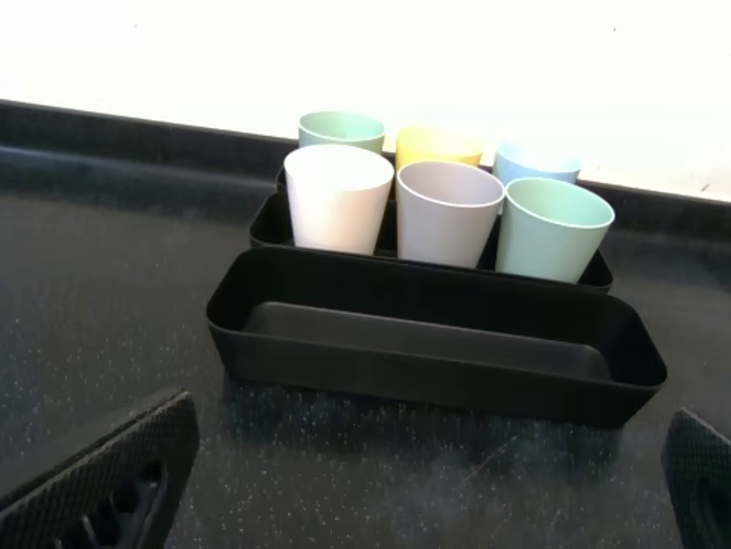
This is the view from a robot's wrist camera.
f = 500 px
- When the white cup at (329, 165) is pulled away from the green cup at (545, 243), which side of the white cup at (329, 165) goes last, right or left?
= right
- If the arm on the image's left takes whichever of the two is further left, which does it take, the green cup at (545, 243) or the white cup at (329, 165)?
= the white cup
